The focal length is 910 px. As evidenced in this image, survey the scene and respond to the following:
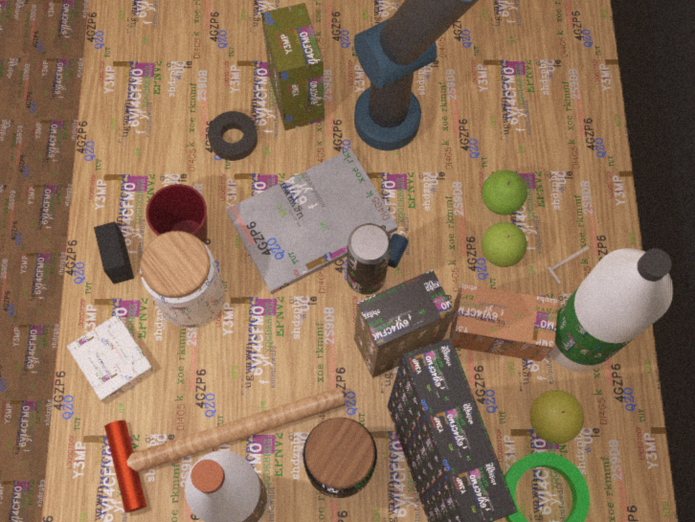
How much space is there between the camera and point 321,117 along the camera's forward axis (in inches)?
51.02

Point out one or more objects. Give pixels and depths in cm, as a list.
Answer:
- cup [178,211]: 122.8 cm
- hex key [565,261]: 123.8 cm
- box [110,359]: 116.2 cm
- jar [182,279]: 108.1 cm

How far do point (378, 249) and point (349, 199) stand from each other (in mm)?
168

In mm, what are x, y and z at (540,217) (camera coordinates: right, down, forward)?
(268, -60, 1265)

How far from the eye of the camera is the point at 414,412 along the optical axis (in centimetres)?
94.6

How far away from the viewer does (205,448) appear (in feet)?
3.727

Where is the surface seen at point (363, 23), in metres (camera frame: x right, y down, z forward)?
(0.024, -0.355, 1.365)

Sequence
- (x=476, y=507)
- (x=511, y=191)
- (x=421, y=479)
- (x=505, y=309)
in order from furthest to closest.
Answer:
(x=511, y=191)
(x=505, y=309)
(x=421, y=479)
(x=476, y=507)

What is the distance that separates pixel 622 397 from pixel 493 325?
0.209 m

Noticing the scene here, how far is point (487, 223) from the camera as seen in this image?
126.1 centimetres

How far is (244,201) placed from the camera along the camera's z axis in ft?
4.100

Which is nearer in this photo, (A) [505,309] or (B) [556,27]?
(A) [505,309]

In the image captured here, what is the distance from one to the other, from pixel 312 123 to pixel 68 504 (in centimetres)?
60.4

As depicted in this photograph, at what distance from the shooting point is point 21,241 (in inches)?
84.34

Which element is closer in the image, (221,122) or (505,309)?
(505,309)

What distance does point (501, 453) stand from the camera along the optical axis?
3.797 feet

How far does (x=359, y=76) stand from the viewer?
133.5 cm

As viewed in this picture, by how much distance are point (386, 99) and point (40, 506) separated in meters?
1.263
